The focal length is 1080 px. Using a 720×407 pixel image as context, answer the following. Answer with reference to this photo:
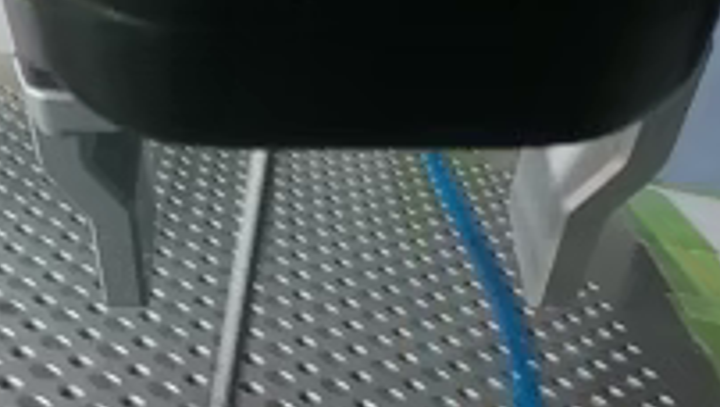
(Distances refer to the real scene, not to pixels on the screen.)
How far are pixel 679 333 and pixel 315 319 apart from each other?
170mm

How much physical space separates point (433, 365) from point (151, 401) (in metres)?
0.116

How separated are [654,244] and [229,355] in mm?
333

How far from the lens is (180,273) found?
17.45 inches

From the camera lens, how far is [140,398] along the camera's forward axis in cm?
35.0

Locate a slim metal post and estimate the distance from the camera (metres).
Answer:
(237, 301), 0.322 metres

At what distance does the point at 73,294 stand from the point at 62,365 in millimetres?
58

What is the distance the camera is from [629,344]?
18.57 inches

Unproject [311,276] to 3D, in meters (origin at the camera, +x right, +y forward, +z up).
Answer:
(-0.021, 0.468, -0.032)

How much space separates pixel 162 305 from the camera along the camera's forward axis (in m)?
0.414

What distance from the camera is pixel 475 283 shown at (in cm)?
49.8

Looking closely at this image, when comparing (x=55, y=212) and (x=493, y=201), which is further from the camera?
(x=493, y=201)

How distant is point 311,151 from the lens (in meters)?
0.626

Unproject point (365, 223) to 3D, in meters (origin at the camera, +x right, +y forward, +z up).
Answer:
(0.003, 0.539, -0.010)

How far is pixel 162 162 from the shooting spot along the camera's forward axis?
561 millimetres

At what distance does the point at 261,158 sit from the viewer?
0.996 feet
